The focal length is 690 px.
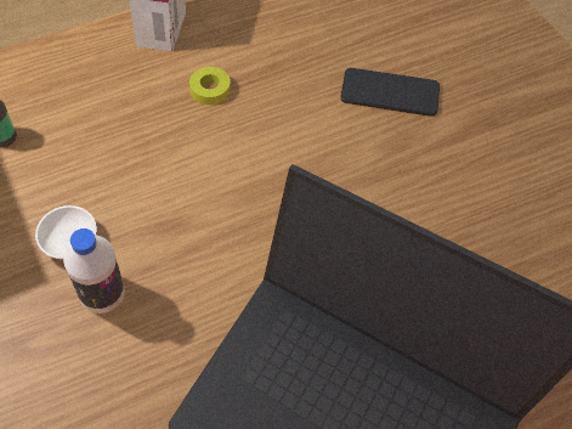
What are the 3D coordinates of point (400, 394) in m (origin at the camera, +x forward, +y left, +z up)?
(0.876, -0.139, -0.221)

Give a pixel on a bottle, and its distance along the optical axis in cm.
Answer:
(94, 271), 82.4 cm

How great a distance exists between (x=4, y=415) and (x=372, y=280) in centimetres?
48.4

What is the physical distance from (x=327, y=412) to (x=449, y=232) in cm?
32.6

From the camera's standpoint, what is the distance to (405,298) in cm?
83.0

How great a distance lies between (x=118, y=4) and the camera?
2143 mm

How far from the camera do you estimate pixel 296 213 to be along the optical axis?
82.6 cm

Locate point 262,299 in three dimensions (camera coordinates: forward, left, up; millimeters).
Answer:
(930, 31, -114)

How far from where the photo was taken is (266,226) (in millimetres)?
1003

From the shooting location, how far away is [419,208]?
3.405ft

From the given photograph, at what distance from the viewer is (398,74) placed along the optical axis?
116.3cm

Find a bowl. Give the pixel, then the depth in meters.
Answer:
(61,229), 0.972 meters

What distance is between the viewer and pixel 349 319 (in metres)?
0.908

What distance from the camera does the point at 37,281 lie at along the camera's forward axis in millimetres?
931

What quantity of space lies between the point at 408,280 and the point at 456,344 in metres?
0.102
